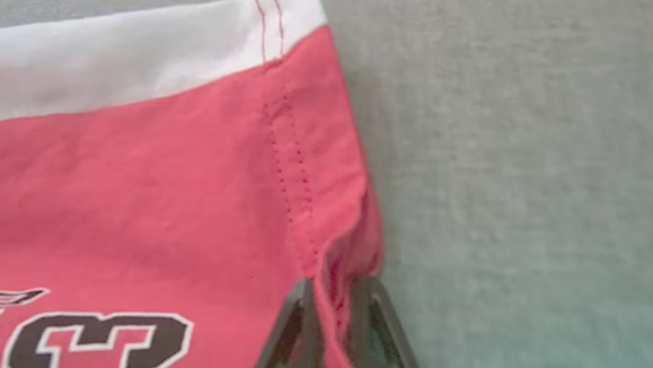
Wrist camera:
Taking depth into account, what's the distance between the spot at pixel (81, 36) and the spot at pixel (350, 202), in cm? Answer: 8.7 centimeters.
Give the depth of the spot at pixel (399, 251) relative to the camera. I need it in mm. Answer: 111 millimeters.
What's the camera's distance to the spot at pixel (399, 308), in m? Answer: 0.102 meters.
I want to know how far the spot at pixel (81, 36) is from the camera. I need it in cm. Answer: 14.6 centimeters.
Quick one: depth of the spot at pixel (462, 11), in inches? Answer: 6.6 inches.
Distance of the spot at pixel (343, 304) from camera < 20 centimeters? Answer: Yep.
